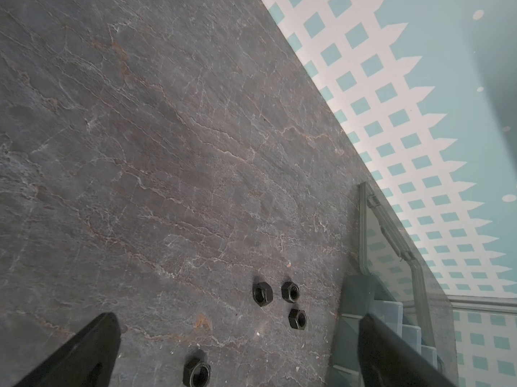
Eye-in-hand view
1. How much approach distance remains between the fingertips and the black nut @ (198, 371)? Tell me briefly.
Approximately 62 mm.
2. left/right + up/down from the gripper axis to the black nut @ (198, 371)
Tell me briefly.
I'd say 31 mm to the left and 140 mm down.
